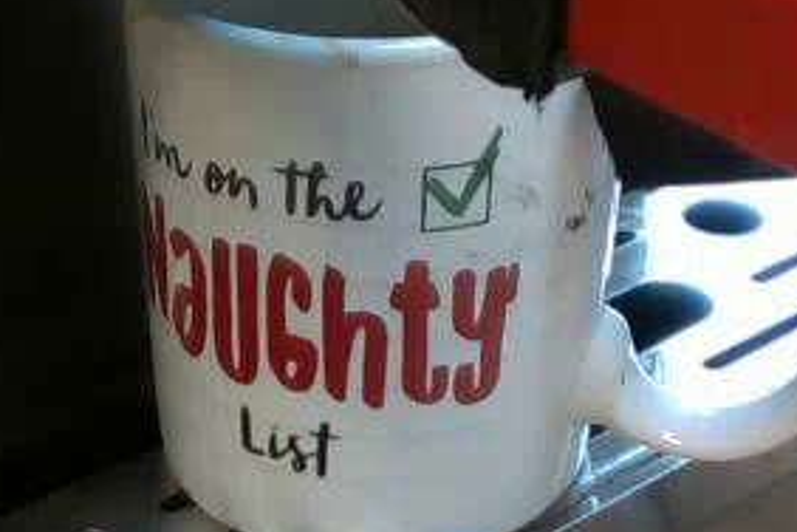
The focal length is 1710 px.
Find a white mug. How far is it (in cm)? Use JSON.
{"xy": [377, 233], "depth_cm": 25.0}
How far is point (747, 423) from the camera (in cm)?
28.5
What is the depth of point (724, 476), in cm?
31.5
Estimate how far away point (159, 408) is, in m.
0.302
